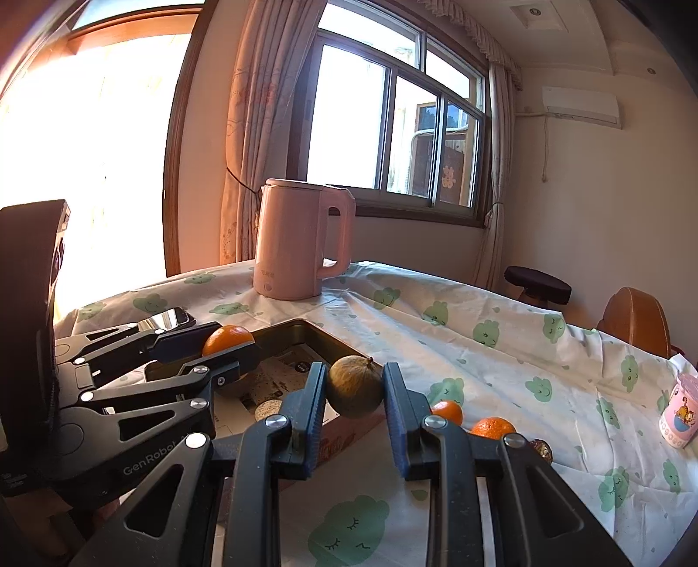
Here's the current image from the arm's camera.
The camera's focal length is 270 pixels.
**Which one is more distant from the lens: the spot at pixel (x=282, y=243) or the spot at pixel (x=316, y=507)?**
The spot at pixel (x=282, y=243) is deeper.

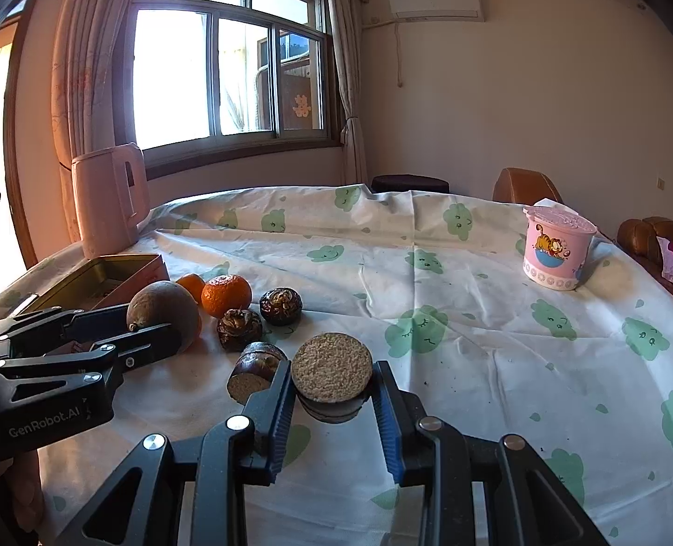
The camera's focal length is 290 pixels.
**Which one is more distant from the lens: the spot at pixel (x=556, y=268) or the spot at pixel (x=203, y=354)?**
The spot at pixel (x=556, y=268) is deeper.

